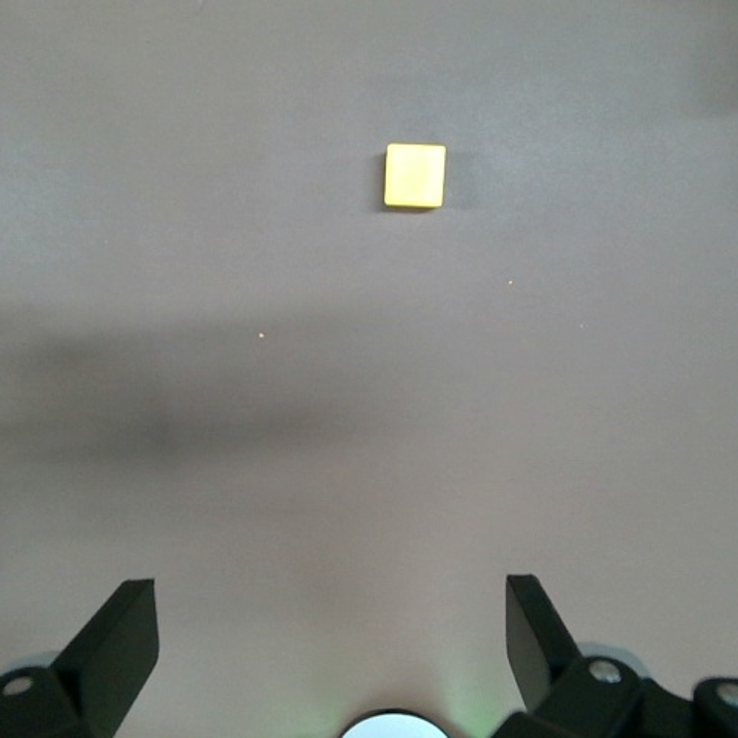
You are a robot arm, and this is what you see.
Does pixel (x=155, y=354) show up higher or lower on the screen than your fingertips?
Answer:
Higher
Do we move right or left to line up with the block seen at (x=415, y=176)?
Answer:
Right
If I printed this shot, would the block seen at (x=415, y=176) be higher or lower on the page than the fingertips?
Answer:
Higher
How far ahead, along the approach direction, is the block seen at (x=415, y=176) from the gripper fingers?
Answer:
36.6 centimetres
